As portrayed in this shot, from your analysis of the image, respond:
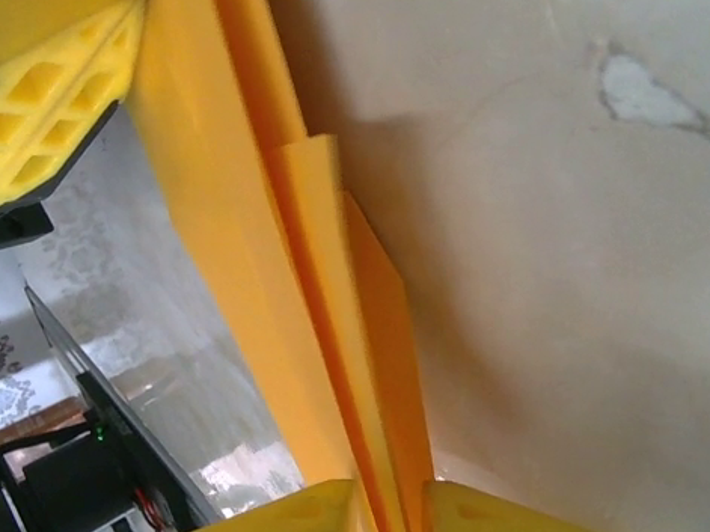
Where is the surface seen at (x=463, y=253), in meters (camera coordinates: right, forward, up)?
(0.014, 0.078, 0.002)

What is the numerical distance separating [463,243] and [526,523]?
0.037 metres

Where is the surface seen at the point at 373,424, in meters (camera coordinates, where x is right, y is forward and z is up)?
(0.003, 0.086, -0.023)

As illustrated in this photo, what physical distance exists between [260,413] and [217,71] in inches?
4.33

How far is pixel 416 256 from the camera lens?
8.7cm

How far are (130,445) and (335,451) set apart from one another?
0.337 meters

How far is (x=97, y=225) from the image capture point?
0.251 metres

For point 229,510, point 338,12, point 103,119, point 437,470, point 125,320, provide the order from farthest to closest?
point 125,320, point 229,510, point 103,119, point 437,470, point 338,12

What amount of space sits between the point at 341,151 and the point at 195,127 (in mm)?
35

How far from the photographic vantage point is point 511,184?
0.067m

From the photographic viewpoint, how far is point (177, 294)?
0.195 m

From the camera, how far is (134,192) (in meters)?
0.188

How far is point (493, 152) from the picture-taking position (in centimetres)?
6.8

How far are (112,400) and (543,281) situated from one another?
1.412 ft

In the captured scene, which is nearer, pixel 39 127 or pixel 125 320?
pixel 39 127

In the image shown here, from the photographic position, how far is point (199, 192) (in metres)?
0.127

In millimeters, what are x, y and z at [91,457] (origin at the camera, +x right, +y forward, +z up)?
(-177, 402, -129)

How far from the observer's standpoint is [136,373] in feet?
1.030

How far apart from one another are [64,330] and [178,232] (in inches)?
16.24

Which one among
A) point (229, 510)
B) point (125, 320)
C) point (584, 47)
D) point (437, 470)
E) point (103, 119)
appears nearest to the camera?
point (584, 47)

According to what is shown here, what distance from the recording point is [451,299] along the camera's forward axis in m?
0.084

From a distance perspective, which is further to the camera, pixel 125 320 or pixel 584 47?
pixel 125 320
